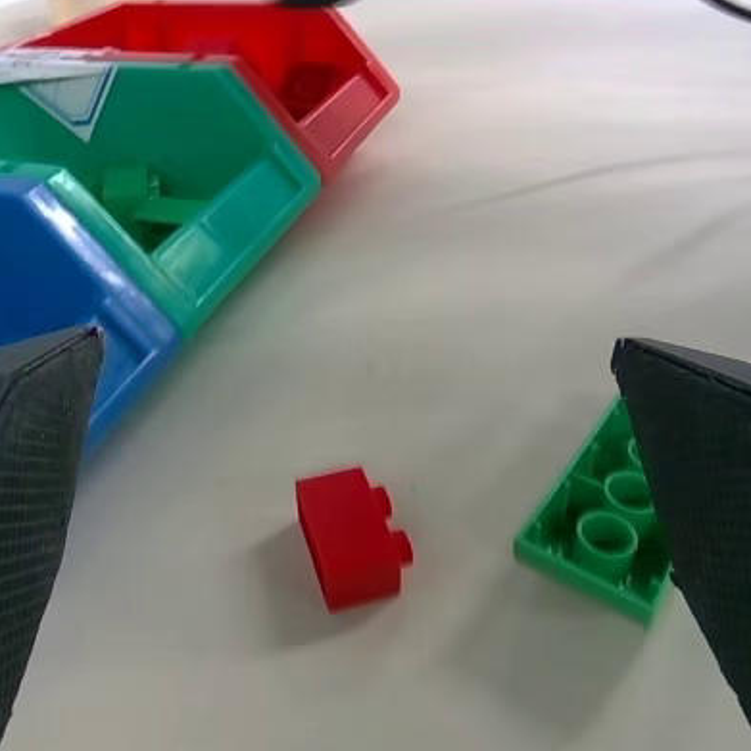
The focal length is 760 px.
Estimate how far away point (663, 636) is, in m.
0.173
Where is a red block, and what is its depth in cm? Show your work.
Location: (358, 556)
Opposite edges: (335, 473), (376, 599)
Apparent size = sqrt((376 - 335)**2 + (599 - 473)**2) = 133 px
True size ~ 3.3 cm
Distance = focal length * true size / apparent size = 760 * 3.3 / 133 = 18.9 cm
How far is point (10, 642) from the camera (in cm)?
7.0
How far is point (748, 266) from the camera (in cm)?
30.0
